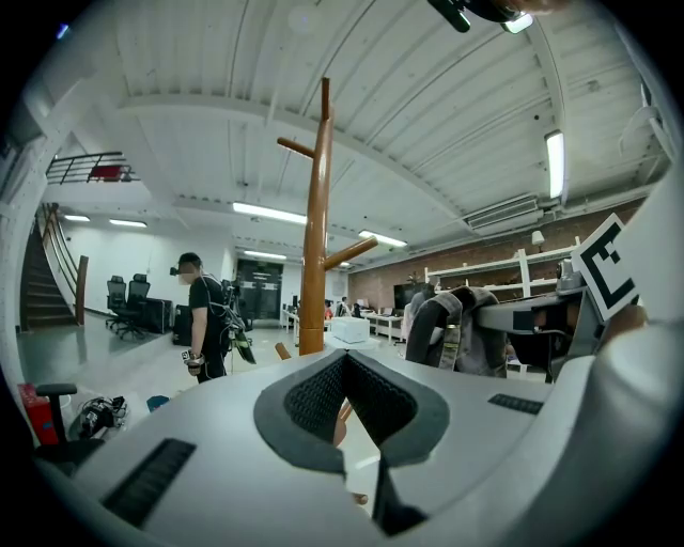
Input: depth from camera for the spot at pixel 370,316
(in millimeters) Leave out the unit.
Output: 4466
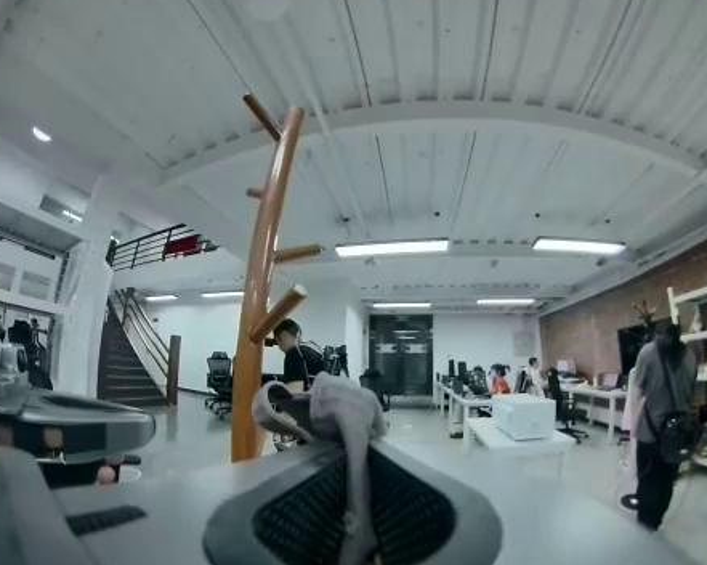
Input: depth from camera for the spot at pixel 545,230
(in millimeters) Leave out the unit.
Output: 2472
